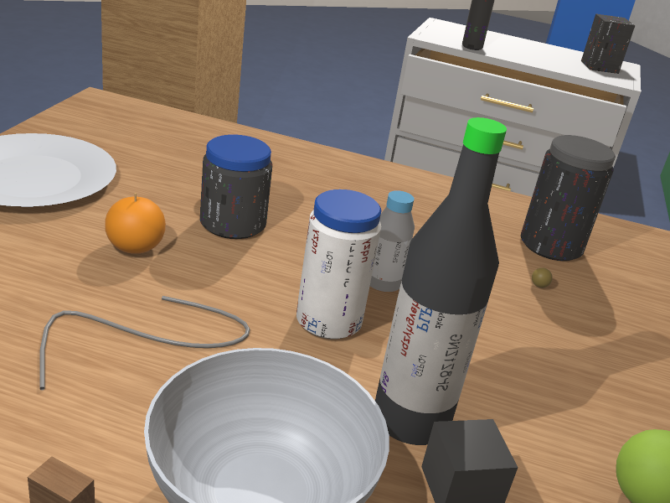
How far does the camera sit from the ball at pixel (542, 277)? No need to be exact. Roughly 954 millimeters.
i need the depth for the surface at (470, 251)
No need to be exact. I'd say 605 millimeters.
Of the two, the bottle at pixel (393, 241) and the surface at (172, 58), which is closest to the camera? Closer: the bottle at pixel (393, 241)
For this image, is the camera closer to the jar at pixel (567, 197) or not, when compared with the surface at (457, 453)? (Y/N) N
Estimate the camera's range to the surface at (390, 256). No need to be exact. 888 millimeters, roughly.
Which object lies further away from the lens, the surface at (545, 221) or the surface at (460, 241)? The surface at (545, 221), I'd say.
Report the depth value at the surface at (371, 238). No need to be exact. 760 millimeters, roughly.
